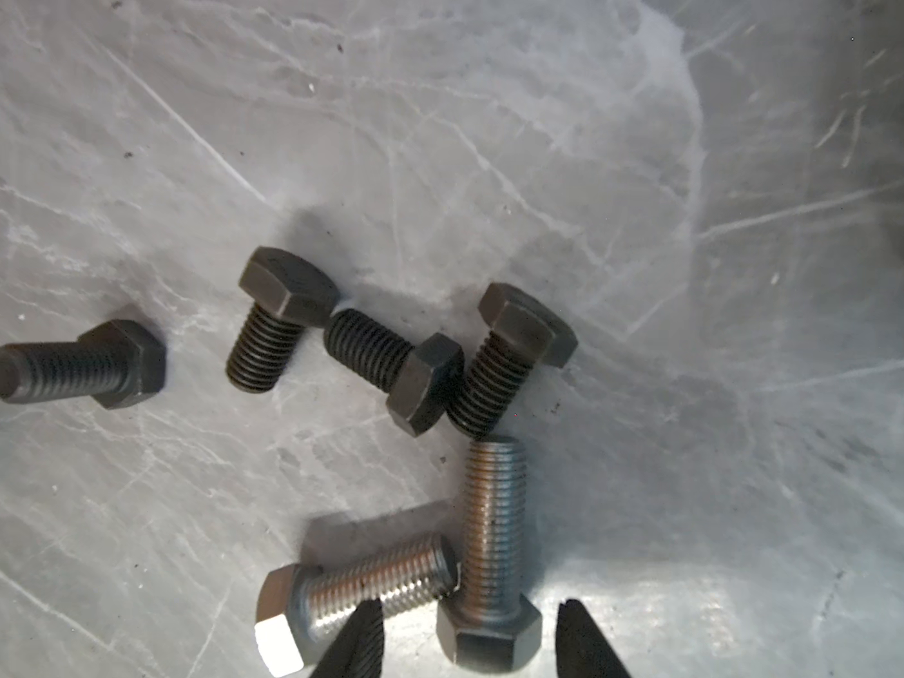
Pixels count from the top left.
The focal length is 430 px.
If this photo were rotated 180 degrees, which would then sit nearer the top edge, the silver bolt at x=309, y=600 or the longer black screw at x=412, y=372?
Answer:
The silver bolt
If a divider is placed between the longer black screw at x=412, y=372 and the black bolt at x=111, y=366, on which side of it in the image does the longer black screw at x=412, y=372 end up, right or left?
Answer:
Right
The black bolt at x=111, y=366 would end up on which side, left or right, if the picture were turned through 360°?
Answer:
Left
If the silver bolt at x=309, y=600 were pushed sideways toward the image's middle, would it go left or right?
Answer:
Right
